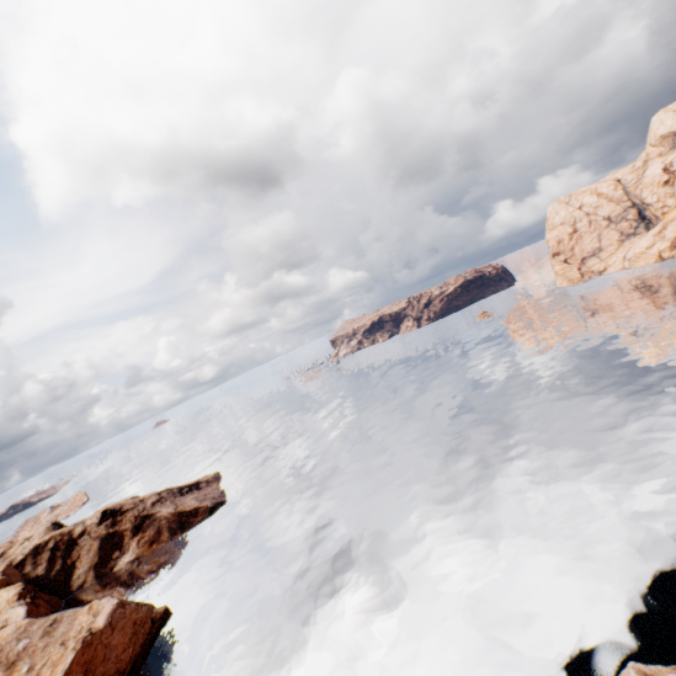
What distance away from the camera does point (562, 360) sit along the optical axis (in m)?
73.8

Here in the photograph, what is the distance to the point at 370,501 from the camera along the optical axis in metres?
54.8

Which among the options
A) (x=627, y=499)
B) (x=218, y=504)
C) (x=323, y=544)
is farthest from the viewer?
(x=218, y=504)

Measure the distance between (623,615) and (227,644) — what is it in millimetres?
34373

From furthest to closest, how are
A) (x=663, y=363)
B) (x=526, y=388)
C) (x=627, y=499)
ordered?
1. (x=526, y=388)
2. (x=663, y=363)
3. (x=627, y=499)

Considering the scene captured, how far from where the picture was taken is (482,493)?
46113mm

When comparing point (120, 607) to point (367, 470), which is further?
point (367, 470)

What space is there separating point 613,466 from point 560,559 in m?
13.3

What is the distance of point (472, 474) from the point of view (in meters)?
50.6

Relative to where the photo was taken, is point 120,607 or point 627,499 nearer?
point 627,499

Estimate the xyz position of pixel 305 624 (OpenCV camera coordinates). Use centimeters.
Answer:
(-313, 2675, 3809)

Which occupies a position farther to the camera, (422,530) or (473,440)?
(473,440)

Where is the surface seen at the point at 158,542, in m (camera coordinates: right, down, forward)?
(-32.61, 36.82, 71.32)

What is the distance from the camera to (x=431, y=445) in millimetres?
63287

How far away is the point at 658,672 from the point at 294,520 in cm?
4431

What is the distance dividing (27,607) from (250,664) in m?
41.9

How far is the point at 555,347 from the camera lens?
81.4 metres

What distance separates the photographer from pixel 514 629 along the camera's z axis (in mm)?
29507

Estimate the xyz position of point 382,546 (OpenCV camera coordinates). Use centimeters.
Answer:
(467, 2270, 4461)

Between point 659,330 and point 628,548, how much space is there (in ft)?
165

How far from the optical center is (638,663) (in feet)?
75.0

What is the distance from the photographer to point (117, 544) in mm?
71068

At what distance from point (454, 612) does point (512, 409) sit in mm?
36696
